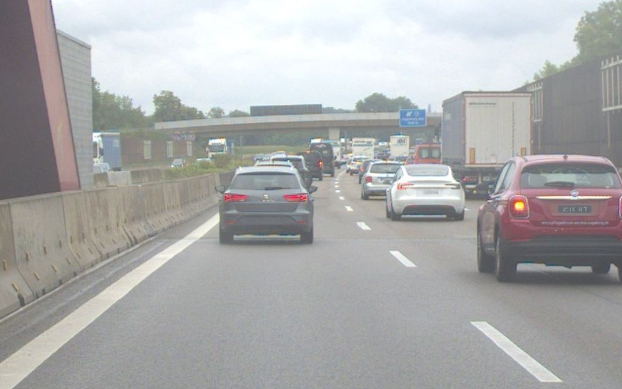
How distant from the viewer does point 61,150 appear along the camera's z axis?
38627mm

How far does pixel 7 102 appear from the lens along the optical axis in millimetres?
34224

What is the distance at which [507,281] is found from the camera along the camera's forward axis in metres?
29.0

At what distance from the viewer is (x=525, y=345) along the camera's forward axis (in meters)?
19.2

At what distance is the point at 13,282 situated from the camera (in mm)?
21538

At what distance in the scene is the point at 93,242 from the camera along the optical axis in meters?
30.1

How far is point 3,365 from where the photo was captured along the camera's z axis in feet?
56.4

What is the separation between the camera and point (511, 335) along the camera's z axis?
2029cm

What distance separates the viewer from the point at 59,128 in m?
37.9
